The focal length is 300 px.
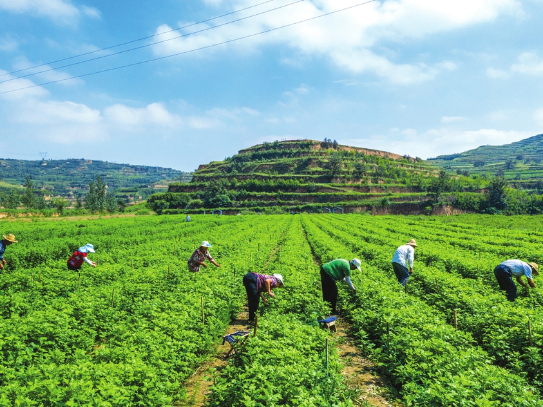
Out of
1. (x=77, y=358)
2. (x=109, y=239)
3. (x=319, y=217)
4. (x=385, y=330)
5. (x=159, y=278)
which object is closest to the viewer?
(x=77, y=358)

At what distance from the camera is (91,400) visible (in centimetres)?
393

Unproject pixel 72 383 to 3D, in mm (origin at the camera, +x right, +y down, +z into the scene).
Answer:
(-2703, 2453, 4056)

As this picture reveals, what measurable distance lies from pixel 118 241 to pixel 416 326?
22911mm

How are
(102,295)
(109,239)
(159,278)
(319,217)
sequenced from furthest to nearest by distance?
(319,217) → (109,239) → (159,278) → (102,295)

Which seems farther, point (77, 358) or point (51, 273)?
point (51, 273)

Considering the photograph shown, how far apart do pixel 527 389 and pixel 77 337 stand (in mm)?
8675

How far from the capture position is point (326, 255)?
1639 centimetres

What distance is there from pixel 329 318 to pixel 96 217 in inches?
2423

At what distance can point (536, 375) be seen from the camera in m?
5.26

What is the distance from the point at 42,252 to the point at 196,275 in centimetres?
1167

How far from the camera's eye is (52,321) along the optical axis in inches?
263

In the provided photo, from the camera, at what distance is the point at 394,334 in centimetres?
651

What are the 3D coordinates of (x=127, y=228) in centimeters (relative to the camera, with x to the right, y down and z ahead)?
(-1568, 276, 3264)

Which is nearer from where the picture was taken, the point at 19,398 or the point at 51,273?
the point at 19,398

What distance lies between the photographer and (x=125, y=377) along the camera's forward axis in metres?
4.61

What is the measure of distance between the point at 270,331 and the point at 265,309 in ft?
8.75

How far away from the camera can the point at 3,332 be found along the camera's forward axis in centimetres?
600

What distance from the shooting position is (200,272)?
11614mm

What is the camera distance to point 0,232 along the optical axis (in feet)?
91.4

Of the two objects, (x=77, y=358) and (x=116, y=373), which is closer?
(x=116, y=373)

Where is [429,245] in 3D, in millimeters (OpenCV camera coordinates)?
(10837, 2869, 20463)

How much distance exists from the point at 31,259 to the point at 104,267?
7412 mm
